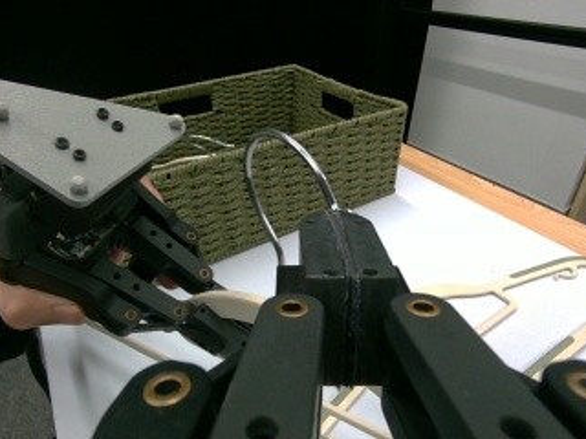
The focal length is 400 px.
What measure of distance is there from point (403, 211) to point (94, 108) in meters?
0.406

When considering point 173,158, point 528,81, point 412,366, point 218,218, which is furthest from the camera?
point 528,81

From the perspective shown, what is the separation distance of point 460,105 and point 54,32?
139.5cm

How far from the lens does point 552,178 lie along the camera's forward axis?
140.0 centimetres

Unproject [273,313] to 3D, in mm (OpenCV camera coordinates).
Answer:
(-3, 16, 69)

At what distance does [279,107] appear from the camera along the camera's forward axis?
0.670m

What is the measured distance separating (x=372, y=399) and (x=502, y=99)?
1.460 m

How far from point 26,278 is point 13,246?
1.5 centimetres

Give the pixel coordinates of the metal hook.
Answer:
(304, 154)

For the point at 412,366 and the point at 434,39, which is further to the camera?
the point at 434,39

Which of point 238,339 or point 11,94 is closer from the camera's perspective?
point 11,94

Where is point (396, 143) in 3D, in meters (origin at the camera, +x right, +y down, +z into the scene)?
(0.128, -0.094, 0.492)

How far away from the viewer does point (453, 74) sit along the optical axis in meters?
1.564

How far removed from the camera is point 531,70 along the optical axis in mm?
1322

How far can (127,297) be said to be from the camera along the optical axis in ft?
0.611

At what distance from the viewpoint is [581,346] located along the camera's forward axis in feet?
1.051

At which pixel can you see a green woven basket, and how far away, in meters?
[277, 117], 0.680 meters

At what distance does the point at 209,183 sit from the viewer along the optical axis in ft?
1.249

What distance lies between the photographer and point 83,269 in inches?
7.10
